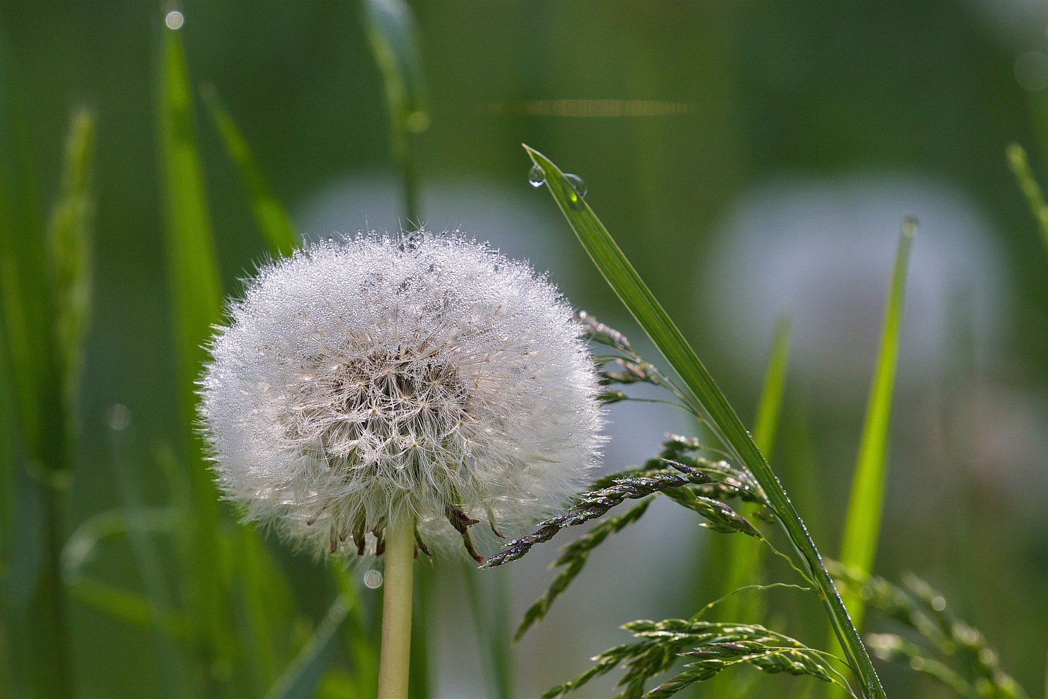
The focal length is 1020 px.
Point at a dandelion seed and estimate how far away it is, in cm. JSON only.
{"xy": [398, 396], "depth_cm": 11.6}
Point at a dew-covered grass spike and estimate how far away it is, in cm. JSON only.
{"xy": [598, 507], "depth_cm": 9.8}
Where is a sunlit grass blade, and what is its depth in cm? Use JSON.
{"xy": [193, 327], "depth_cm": 15.5}
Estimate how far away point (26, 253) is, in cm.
15.8
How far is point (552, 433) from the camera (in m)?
0.115
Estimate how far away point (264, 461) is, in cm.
11.3
